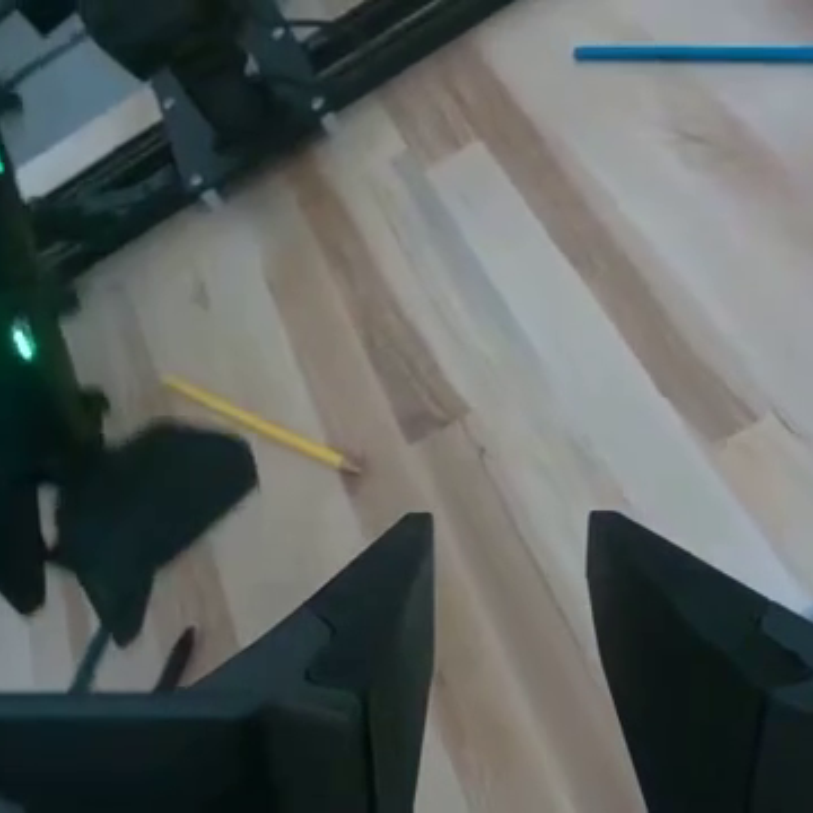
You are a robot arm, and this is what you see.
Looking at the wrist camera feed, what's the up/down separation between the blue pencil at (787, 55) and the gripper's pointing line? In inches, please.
4.0 in up

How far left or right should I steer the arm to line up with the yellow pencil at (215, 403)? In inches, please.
6.1 in left

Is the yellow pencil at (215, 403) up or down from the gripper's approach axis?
Down

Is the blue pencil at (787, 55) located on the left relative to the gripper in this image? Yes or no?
No

